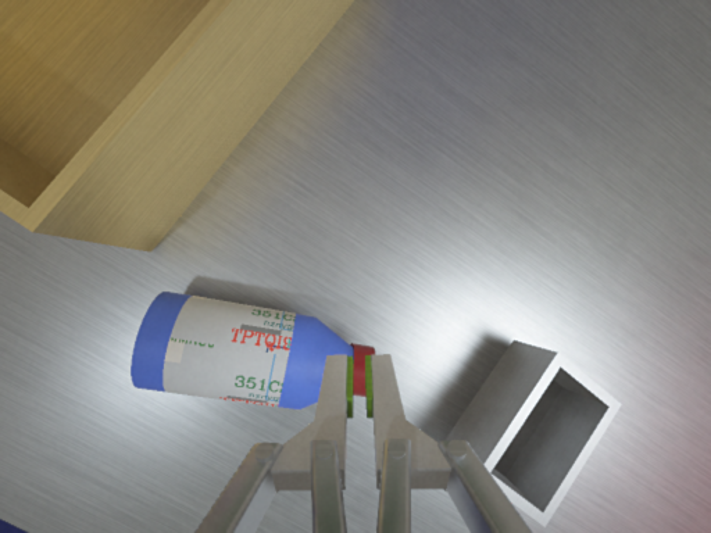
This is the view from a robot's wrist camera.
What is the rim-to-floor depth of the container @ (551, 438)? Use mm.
40

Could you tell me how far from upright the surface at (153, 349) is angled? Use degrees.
88

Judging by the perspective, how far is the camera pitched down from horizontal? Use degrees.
80

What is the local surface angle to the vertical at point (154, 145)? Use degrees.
0

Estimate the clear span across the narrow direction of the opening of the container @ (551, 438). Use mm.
43

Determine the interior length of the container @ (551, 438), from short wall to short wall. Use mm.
76

